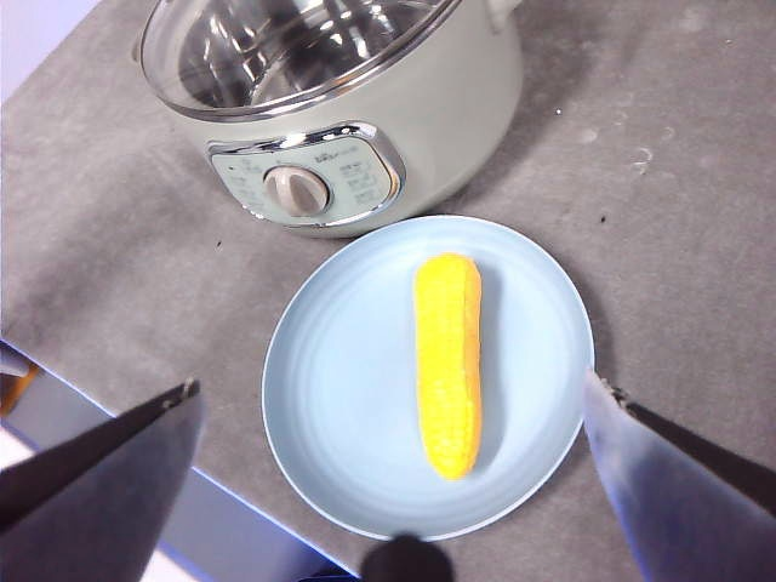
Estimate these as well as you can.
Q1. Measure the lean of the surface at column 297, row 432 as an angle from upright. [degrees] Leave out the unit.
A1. 56

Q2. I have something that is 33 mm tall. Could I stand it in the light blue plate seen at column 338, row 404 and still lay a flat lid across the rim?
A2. no

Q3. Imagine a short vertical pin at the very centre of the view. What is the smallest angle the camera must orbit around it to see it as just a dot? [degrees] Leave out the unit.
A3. 35

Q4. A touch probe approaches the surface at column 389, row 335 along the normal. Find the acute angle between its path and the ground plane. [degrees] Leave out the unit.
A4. 90

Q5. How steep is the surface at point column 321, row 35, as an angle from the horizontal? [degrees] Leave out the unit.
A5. 61

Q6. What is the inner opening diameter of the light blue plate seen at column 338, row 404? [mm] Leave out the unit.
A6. 194

